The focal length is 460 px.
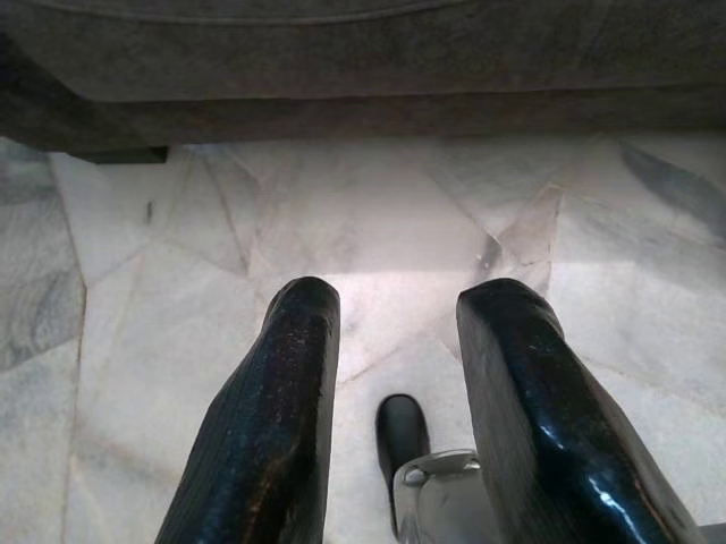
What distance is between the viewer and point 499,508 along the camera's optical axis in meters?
0.077

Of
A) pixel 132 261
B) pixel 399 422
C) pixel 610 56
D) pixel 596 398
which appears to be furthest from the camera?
pixel 132 261

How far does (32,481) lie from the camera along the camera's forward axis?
640 mm

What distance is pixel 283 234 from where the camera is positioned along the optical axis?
722 millimetres

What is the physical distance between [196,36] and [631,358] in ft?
2.188

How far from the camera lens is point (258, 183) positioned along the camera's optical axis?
0.745 meters

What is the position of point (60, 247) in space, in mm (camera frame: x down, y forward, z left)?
(-34, 723, 479)

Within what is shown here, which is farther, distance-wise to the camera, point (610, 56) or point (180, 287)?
point (180, 287)

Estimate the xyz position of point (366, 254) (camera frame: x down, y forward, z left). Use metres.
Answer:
(-0.023, 0.709, -0.003)

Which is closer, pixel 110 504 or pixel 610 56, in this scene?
pixel 610 56

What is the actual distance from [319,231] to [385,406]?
11.05 inches

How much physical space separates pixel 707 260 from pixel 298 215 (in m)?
0.625

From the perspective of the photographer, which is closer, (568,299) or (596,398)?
(596,398)

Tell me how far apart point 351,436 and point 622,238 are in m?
0.502

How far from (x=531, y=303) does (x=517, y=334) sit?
0.013 meters

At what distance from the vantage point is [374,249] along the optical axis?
0.710 metres

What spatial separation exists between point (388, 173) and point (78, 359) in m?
0.548

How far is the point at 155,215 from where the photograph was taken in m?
0.734

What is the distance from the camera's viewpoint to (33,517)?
63.0 centimetres

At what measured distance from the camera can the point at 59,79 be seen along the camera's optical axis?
44.2cm

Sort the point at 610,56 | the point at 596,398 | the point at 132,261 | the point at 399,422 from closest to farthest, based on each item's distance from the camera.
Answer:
the point at 596,398 < the point at 610,56 < the point at 399,422 < the point at 132,261

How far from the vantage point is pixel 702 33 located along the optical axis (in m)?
0.399

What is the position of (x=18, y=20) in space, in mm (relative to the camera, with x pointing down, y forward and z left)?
(-199, 370, 277)
